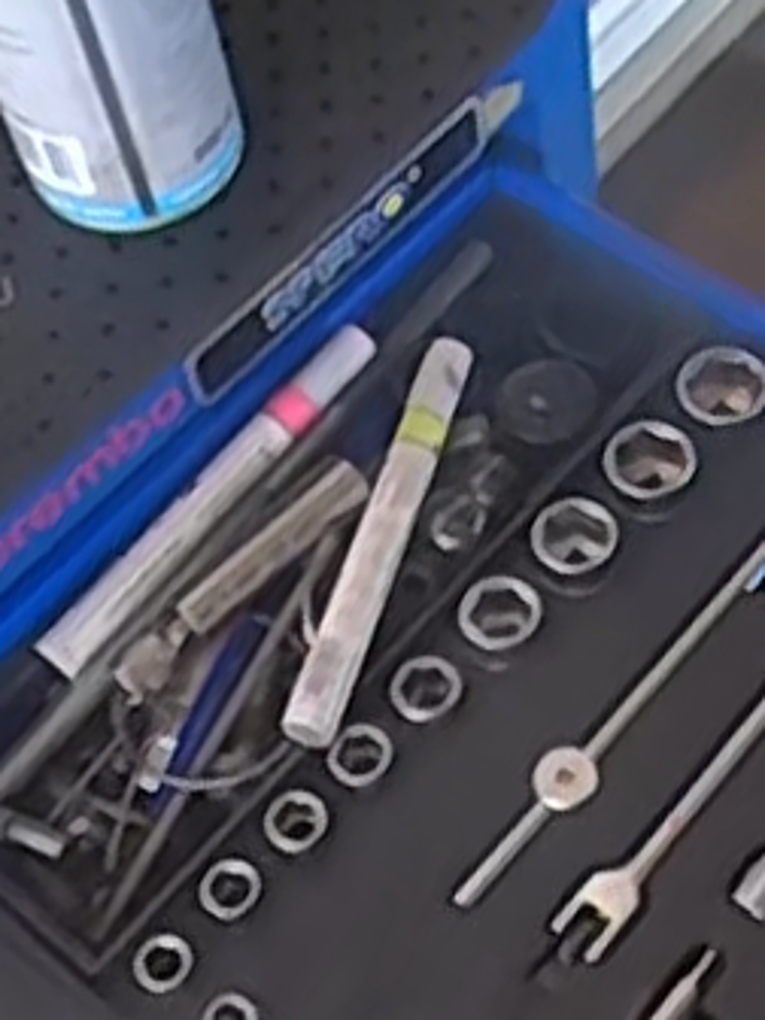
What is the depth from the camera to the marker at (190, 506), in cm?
57.7
